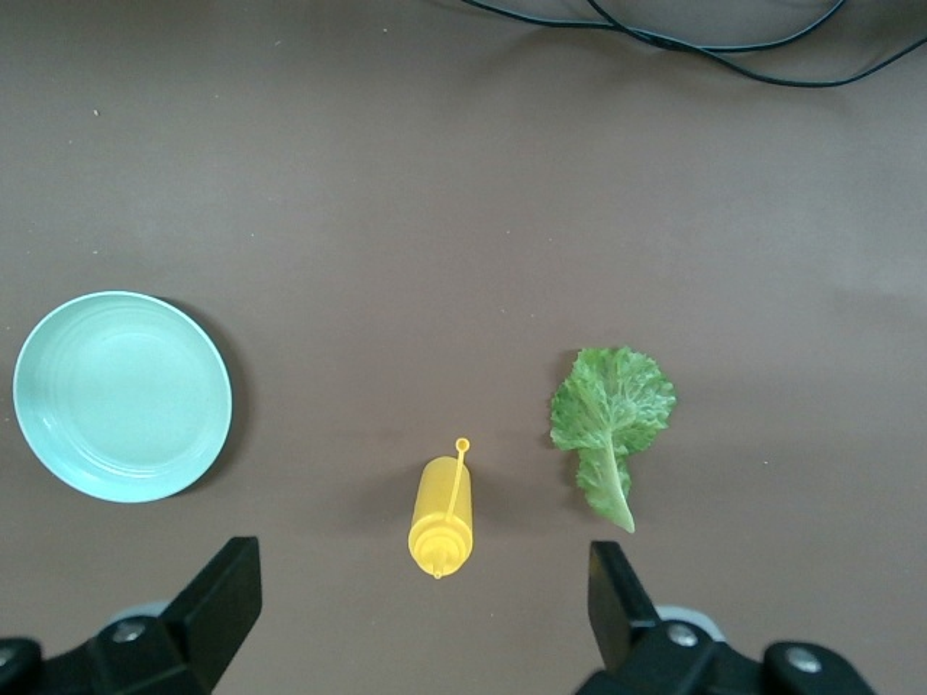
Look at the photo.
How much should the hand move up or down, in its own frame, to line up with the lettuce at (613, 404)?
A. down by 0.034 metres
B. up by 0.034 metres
A. down by 0.034 metres

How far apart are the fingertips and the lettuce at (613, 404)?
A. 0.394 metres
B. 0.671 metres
A. 0.394 metres

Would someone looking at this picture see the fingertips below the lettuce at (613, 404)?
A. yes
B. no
A. yes

